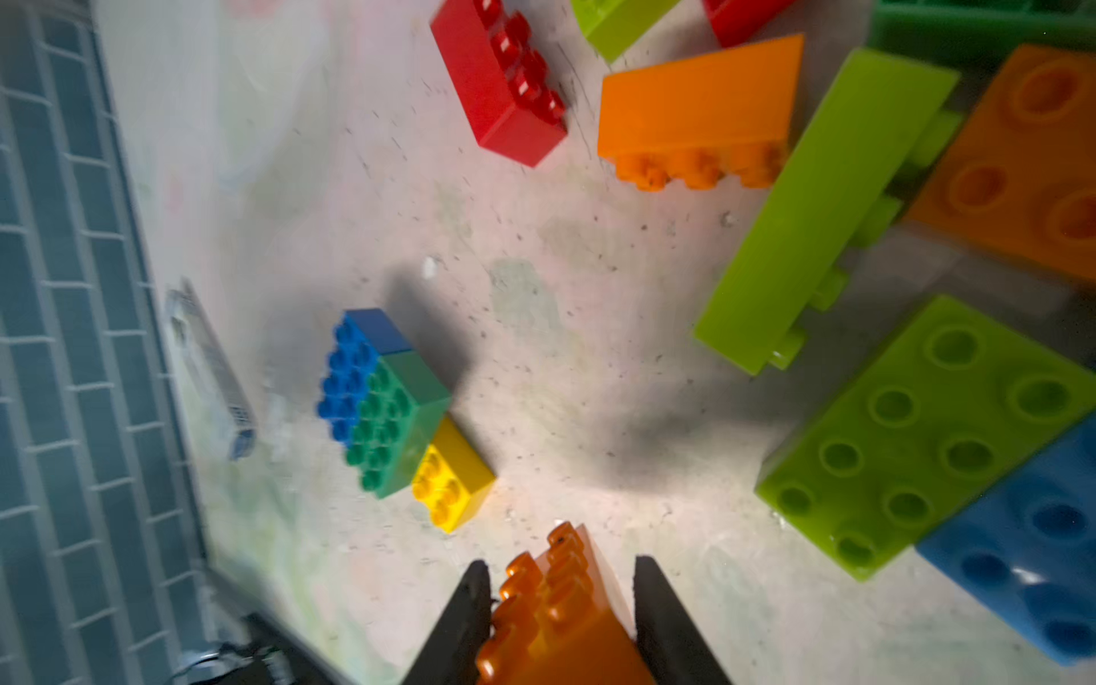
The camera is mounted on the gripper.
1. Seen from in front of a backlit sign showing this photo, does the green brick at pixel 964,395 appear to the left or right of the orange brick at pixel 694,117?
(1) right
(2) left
(1) right
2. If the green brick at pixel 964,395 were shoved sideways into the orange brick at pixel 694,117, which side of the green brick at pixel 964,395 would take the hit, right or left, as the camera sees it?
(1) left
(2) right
(1) left
